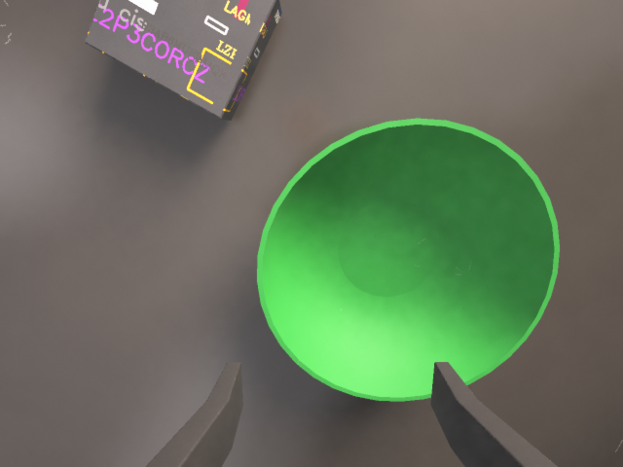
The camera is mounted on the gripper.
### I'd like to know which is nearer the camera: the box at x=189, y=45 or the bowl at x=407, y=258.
It's the box.

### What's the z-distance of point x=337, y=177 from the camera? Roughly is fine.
Around 9 inches.

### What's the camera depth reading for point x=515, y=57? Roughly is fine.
It's roughly 9 inches from the lens.

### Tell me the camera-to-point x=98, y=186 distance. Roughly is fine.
It's about 9 inches away.

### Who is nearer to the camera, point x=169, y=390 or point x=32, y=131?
It looks like point x=32, y=131 is nearer.

